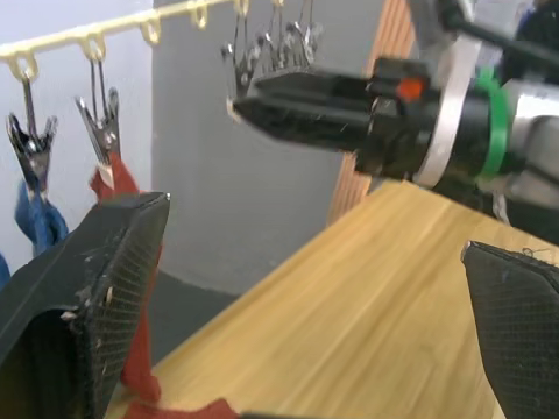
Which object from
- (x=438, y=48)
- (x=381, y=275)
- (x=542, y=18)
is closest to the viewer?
(x=438, y=48)

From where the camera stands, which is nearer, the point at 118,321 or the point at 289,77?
the point at 118,321

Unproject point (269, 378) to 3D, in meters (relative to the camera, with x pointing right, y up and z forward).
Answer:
(-0.008, -0.141, 0.379)

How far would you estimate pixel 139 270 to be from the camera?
0.082m

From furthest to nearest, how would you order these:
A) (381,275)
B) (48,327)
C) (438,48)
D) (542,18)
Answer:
(542,18) → (381,275) → (438,48) → (48,327)

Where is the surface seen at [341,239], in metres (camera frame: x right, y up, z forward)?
(0.074, -0.036, 0.544)

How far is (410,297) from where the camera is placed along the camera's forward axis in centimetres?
45.6

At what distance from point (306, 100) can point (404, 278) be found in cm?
30.0

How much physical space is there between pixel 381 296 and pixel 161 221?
0.394 meters

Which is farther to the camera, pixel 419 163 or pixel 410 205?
pixel 410 205

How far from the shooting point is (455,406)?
13.86 inches

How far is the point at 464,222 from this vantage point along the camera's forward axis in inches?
22.37

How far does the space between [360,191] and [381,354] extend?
0.338 meters

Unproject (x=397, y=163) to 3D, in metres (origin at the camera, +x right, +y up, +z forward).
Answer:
(0.062, 0.024, 0.240)

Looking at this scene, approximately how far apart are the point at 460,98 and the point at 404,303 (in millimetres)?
269

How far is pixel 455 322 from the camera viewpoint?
42.4cm

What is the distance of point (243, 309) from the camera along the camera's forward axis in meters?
0.444

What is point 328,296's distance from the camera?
46.2 centimetres

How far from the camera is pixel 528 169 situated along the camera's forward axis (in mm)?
230

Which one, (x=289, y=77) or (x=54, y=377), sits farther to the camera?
(x=289, y=77)

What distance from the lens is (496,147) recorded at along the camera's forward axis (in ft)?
0.745

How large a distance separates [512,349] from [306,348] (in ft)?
1.108
